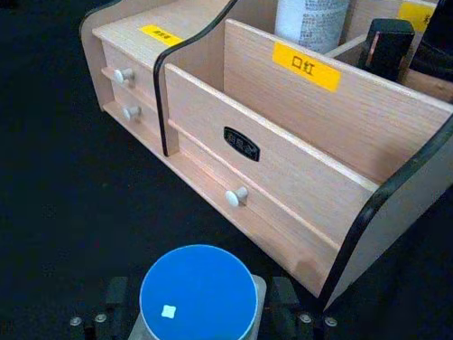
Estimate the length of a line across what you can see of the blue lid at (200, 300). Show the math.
Physical span ≈ 5.2 cm
Endpoints: (140, 300), (256, 300)
Span in pixels = 256 − 140 = 116 px
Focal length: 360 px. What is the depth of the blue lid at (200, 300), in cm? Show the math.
Distance from the camera = focal length × physical span ÷ span in pixels = 360 × 5.2 ÷ 116 = 16.1 cm
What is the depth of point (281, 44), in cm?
22.5
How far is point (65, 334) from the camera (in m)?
0.21
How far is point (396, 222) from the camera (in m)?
0.19
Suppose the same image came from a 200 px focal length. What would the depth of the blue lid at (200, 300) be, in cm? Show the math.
Distance from the camera = focal length × physical span ÷ span in pixels = 200 × 5.2 ÷ 116 = 9.0 cm
